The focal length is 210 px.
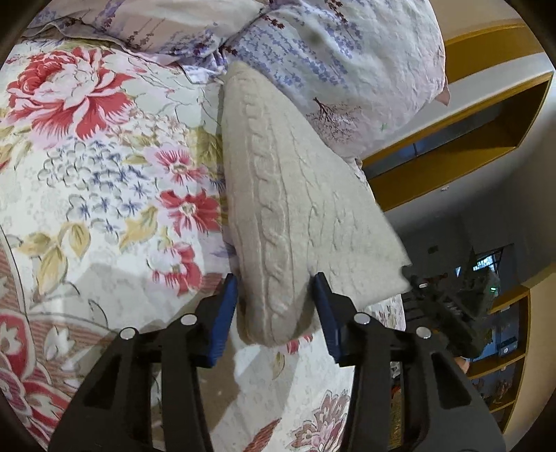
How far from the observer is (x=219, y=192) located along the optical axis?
160mm

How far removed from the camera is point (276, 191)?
0.121m

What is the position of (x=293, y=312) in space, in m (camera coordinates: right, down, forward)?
(0.009, 0.045, 0.107)

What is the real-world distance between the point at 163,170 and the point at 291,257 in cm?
9.9

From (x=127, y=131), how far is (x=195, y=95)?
0.307 feet

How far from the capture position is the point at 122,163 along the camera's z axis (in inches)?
3.88

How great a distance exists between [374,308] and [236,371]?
290 millimetres

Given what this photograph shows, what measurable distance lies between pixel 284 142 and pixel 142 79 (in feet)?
0.457

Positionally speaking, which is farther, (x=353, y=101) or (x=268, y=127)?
(x=353, y=101)

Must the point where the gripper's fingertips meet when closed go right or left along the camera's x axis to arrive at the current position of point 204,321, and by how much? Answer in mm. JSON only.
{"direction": "left", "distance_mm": 28}

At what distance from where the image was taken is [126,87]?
111mm

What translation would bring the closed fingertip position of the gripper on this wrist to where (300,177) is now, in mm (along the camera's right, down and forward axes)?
(16, -67, 7)

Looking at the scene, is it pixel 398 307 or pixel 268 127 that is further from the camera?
pixel 398 307

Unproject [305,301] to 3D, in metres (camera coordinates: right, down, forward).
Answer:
(0.016, 0.041, 0.113)

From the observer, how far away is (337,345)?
67 mm

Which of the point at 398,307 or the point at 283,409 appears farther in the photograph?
the point at 398,307

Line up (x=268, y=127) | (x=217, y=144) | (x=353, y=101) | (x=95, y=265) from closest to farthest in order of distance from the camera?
(x=95, y=265) → (x=268, y=127) → (x=217, y=144) → (x=353, y=101)

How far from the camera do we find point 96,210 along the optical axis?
0.078 meters

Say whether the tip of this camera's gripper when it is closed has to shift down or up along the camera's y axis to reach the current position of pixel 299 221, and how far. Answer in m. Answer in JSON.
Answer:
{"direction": "up", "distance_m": 0.038}

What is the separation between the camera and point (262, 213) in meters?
0.116

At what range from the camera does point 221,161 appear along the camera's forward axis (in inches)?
6.84

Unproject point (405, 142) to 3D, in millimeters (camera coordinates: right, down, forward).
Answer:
(500, -333, 676)

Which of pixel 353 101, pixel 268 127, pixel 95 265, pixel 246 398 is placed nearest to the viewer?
pixel 95 265

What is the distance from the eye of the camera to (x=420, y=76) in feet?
0.869

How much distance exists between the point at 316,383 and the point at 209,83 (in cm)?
32.5

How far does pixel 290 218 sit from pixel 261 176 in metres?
0.030

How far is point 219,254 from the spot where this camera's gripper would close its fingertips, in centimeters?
4.2
